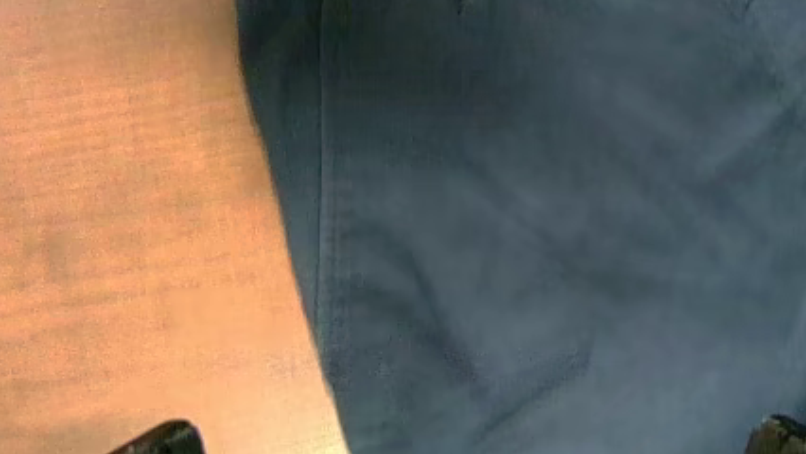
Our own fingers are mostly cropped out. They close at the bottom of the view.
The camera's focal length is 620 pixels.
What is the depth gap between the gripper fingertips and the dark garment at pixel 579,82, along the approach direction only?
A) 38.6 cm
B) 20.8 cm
B) 20.8 cm
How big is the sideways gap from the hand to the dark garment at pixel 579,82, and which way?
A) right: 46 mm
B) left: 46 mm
A) right: 46 mm
